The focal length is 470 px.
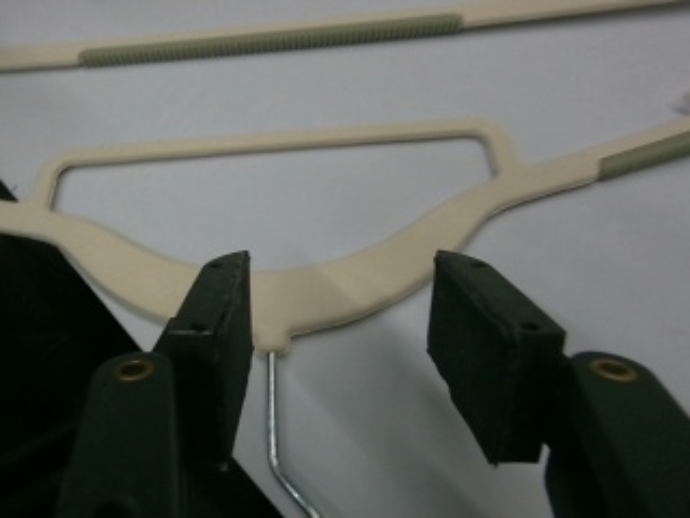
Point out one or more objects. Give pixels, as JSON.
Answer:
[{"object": "metal hook wire", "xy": [272, 413]}]

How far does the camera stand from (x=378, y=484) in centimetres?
10.7

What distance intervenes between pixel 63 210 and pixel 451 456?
0.134 m

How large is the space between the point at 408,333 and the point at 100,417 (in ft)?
0.274

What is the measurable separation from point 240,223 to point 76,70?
0.103m

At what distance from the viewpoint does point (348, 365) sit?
120 mm

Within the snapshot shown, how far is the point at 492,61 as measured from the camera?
0.575 feet

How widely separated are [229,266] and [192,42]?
0.126 metres

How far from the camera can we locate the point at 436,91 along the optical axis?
168 mm

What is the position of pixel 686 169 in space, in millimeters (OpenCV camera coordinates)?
(103, -27, 151)

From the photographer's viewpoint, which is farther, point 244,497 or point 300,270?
point 300,270

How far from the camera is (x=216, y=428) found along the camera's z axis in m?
0.070

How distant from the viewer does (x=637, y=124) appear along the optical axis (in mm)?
161

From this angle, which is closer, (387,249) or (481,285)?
(481,285)

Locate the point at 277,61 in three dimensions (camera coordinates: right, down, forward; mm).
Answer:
(-26, -75, 176)

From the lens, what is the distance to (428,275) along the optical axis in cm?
13.1

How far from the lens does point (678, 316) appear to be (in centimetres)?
12.8
